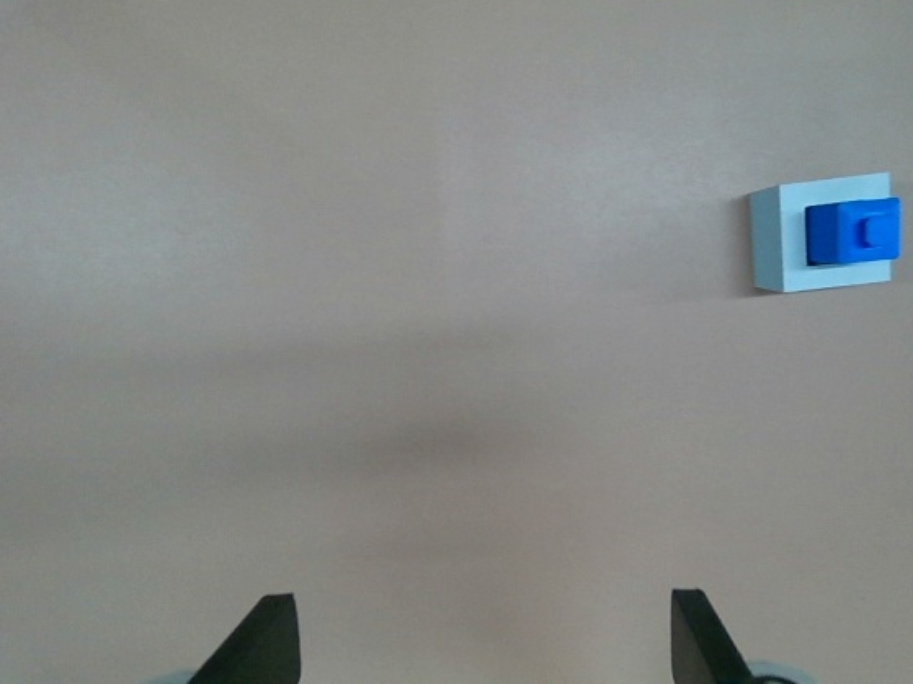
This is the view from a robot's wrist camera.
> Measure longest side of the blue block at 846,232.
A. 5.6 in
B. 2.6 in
B
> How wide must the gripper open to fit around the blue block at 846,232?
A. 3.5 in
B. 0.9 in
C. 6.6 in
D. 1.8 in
D
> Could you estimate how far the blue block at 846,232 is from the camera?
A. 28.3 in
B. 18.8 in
B
